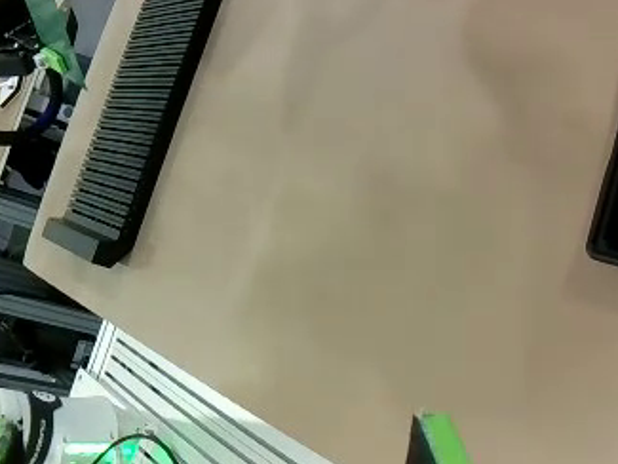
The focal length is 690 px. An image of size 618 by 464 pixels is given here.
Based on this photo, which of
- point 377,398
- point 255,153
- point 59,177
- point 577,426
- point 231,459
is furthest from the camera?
point 59,177

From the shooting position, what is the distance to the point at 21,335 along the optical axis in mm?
2402

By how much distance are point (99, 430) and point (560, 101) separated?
0.804m

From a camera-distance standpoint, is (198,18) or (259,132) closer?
(259,132)

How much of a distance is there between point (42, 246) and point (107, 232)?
0.245 metres

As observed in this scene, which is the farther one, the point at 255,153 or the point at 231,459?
the point at 231,459

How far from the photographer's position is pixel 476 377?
47.3cm

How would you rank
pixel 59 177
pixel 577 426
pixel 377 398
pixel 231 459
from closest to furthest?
pixel 577 426
pixel 377 398
pixel 231 459
pixel 59 177

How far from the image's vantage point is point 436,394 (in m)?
0.491

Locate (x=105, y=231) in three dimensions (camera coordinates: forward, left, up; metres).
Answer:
(0.840, 0.257, 0.001)

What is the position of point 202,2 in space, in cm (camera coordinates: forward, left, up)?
(84.1, 13.1, 29.6)

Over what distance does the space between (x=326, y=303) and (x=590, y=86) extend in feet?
0.930

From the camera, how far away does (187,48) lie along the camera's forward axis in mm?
838

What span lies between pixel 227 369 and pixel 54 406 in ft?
1.381

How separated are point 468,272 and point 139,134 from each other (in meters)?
0.510

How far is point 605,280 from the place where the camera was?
0.427m

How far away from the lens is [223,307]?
0.683 metres

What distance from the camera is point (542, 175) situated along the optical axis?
0.481 m

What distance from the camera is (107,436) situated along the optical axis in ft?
3.200

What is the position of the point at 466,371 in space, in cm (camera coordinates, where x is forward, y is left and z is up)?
(48.0, -11.6, -9.9)

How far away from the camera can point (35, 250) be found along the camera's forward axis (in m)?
1.036

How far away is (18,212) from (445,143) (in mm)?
1659

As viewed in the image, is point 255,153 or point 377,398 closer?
point 377,398
